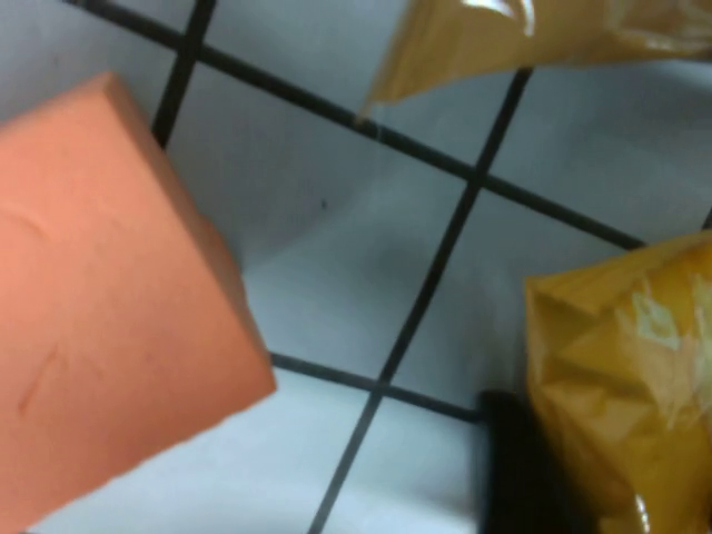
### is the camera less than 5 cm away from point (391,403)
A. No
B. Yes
A

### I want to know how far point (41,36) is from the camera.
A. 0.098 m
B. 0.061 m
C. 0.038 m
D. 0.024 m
A

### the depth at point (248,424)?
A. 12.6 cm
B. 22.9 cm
A

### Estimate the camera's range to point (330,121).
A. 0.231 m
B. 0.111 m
B

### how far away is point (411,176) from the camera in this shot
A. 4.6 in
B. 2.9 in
A

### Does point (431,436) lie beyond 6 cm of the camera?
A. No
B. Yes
B

